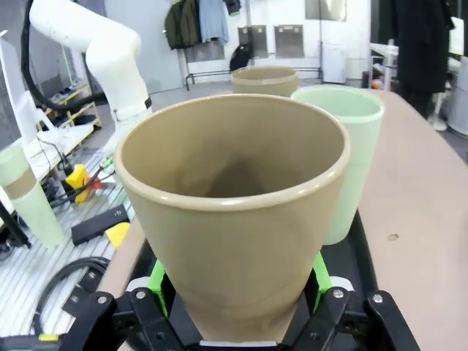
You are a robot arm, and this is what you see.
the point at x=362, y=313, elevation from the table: 0.150 m.
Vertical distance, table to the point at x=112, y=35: 0.245 m.
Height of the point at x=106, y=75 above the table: 0.154 m.
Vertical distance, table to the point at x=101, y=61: 0.195 m.
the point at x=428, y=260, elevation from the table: 0.000 m.
